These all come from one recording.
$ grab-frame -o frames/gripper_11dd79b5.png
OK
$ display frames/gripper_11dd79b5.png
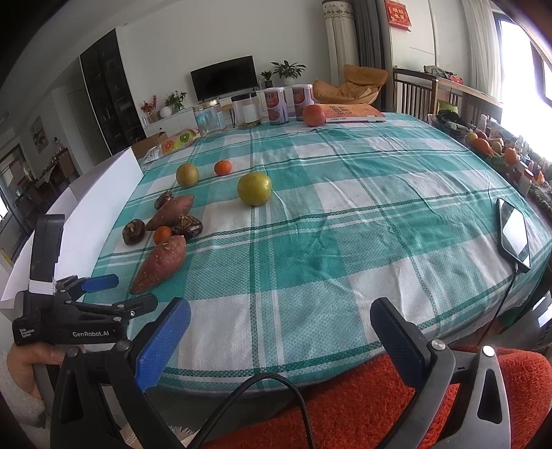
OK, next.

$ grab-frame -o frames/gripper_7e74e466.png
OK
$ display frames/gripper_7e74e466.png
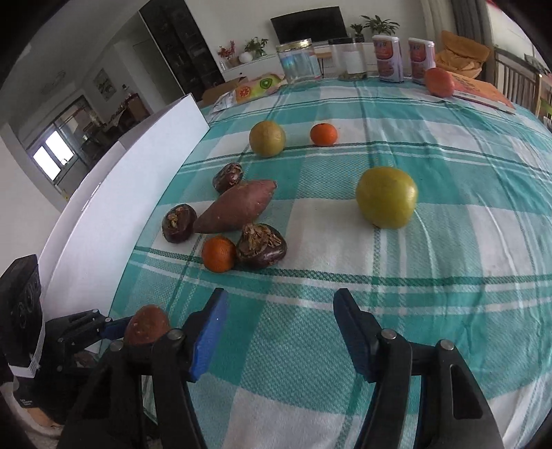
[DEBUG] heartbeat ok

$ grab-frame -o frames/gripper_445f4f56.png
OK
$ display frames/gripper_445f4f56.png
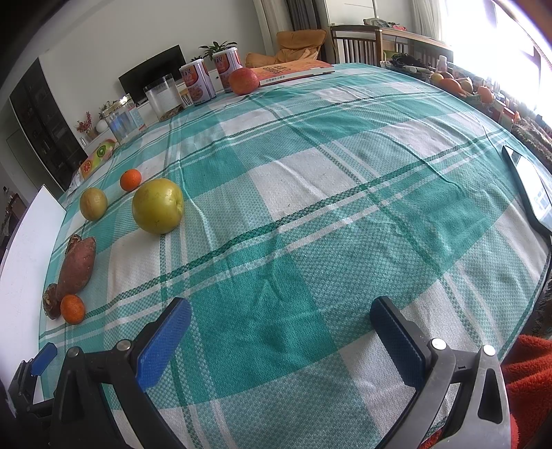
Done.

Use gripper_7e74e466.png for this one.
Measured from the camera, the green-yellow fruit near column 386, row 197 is 13.6 cm away.
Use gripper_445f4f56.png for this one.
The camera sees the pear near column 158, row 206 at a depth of 15.1 cm.
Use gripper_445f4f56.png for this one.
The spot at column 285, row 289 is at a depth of 12.5 cm.
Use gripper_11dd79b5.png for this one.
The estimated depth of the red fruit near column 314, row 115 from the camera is 51.3 cm.
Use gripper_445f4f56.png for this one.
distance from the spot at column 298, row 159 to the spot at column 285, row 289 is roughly 13.4 cm
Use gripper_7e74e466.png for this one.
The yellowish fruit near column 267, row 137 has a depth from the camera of 24.1 cm.
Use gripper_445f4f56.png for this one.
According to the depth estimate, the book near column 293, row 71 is 39.9 cm from the camera.
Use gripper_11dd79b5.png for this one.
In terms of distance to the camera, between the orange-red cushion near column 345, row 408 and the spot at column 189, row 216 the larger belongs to the spot at column 189, row 216.
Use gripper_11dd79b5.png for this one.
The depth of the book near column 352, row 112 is 56.1 cm.
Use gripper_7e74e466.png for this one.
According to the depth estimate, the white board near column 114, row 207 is 22.4 cm from the camera.
